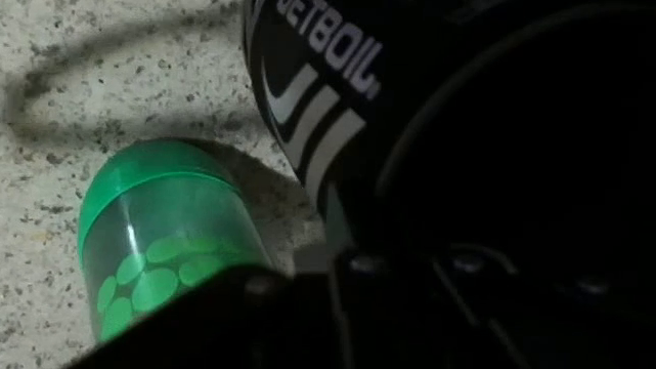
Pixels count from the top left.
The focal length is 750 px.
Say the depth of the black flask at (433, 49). 0.161 meters
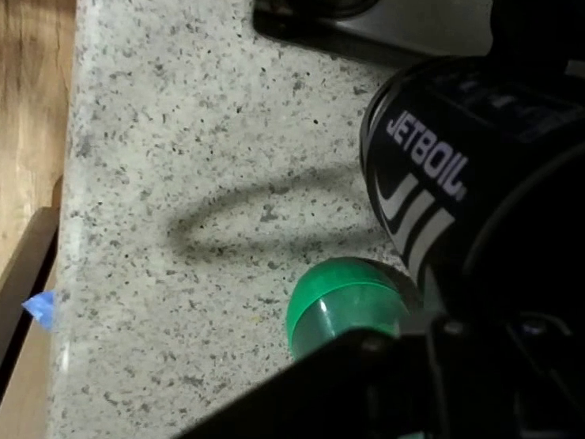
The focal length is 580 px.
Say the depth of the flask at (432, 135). 0.189 meters
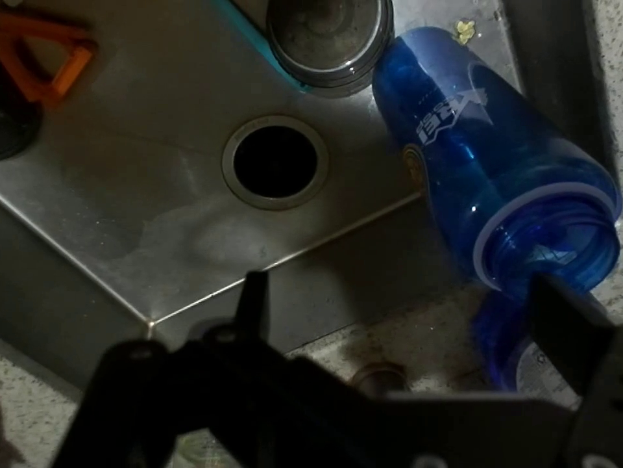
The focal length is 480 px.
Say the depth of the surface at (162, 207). 0.528 meters
